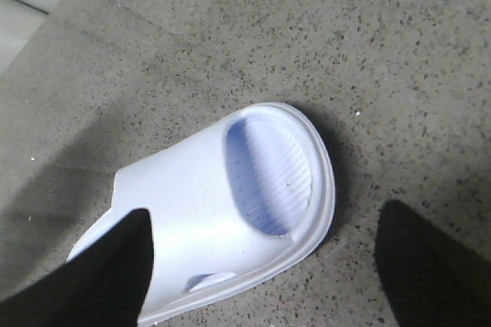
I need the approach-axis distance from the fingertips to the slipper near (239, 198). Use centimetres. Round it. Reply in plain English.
Still 8 cm.
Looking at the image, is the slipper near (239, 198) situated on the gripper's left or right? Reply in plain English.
left
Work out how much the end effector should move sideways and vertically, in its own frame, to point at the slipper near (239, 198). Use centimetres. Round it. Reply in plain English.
Shift 1 cm left and 4 cm down.
